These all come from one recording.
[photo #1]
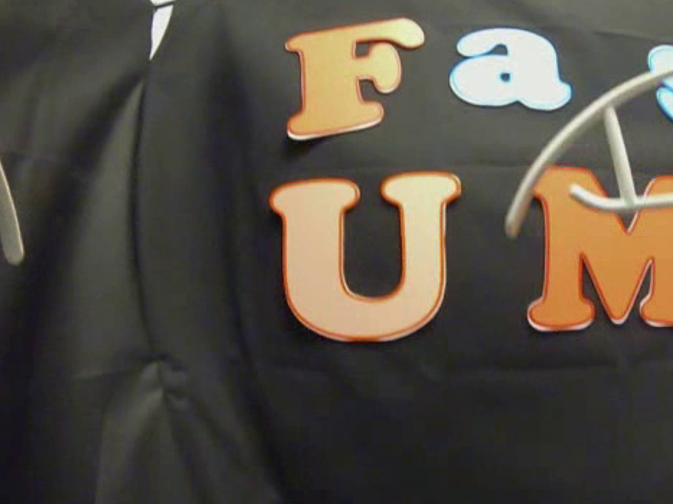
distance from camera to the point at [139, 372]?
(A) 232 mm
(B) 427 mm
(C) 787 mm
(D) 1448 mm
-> (C)
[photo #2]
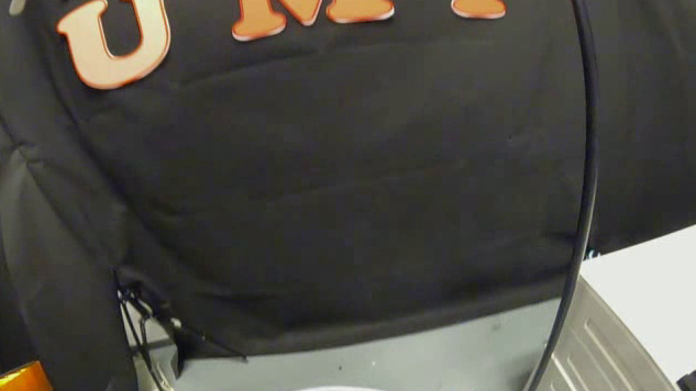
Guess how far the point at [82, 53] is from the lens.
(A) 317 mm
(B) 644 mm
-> (B)
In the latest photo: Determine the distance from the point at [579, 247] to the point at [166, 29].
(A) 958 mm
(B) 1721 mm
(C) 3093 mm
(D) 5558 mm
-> (A)
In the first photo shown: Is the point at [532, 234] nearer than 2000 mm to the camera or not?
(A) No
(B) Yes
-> (B)
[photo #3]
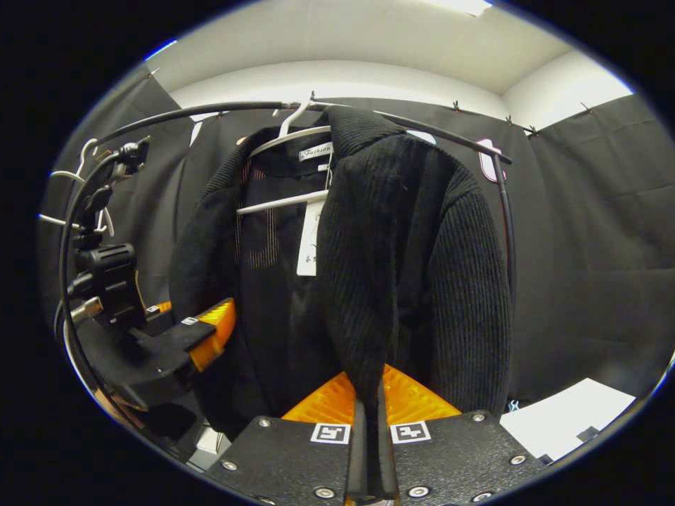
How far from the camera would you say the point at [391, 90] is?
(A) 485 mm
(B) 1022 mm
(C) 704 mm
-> (B)
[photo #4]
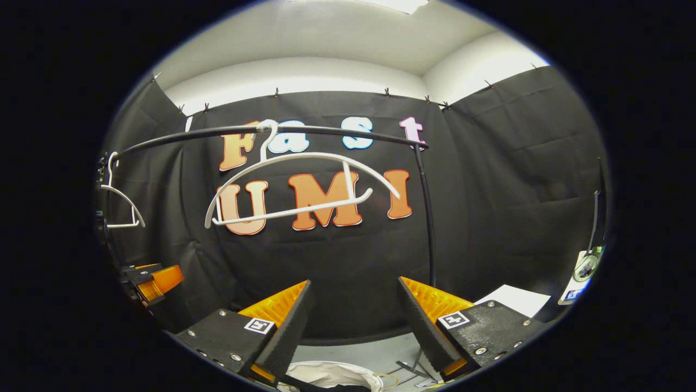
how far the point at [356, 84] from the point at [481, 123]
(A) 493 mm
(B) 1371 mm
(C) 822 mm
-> (B)
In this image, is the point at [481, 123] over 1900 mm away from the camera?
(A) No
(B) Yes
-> (A)
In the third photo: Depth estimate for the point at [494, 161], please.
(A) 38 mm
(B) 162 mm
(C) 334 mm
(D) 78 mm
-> (C)
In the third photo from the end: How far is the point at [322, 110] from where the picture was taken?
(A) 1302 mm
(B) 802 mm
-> (B)
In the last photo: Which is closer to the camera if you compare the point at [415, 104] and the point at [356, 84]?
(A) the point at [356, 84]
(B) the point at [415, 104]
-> (B)
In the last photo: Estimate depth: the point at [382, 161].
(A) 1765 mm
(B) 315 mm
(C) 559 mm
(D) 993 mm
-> (D)
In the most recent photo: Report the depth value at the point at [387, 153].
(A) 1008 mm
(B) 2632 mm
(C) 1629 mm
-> (A)
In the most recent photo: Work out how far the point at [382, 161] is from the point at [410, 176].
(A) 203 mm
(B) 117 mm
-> (A)
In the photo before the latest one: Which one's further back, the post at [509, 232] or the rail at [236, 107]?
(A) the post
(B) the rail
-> (A)
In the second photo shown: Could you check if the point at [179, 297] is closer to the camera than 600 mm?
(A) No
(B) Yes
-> (A)
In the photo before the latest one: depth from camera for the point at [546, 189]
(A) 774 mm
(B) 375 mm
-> (A)
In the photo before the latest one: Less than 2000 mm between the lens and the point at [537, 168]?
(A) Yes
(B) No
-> (A)
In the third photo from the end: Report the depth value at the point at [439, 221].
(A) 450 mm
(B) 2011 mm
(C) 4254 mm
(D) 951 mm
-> (D)
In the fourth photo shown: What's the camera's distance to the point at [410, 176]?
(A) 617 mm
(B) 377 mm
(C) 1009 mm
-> (C)
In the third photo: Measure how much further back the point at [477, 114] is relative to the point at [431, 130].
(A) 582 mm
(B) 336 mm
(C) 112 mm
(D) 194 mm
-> (A)
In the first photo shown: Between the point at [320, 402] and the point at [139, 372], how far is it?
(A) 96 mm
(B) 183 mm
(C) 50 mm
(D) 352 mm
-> (D)
